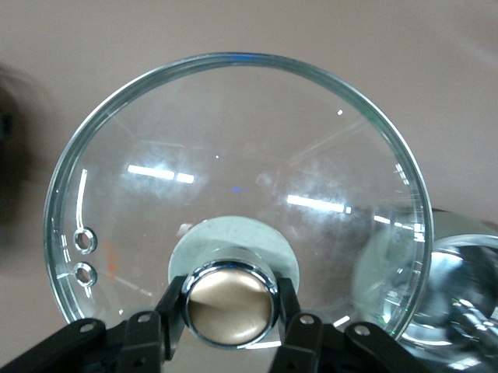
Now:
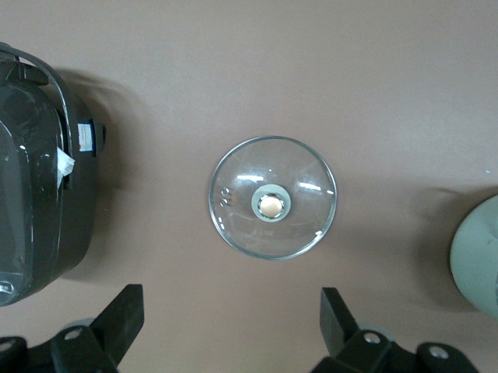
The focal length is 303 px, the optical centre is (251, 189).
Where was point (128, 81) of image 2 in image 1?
[36, 71]
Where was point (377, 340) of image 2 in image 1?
on the gripper
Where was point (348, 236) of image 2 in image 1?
hidden
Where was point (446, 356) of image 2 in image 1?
on the gripper
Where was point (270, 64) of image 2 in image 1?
[174, 61]
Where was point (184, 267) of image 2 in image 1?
hidden
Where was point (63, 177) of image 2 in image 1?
out of view
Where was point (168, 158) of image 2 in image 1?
hidden
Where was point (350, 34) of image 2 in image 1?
[257, 33]
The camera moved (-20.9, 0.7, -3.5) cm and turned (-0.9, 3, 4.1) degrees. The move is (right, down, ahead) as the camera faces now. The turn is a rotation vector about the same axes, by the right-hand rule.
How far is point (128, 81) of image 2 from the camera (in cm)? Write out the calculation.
Same point in image 1: (36, 71)
Lens distortion: small
Corrected for the turn = (36, 71) rotated by (0.9, -3, -4.1) degrees = (1, 78)
Disparity in x = 1 − 128 = -127 px
Pixels from centre = 1 − 251 = -250 px
Depth = (focal length × move right − pixels from centre × move ahead) / disparity = (303 × (-20.9) − (-250) × (-3.5)) / (-127) = (-6332.7 − 875) / (-127) = -7207.7 / (-127) = 56.8 cm
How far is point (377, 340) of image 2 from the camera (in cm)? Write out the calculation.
Same point in image 1: it moves with the camera, so can't triangulate
Depth by eye ≈ 10.3 cm
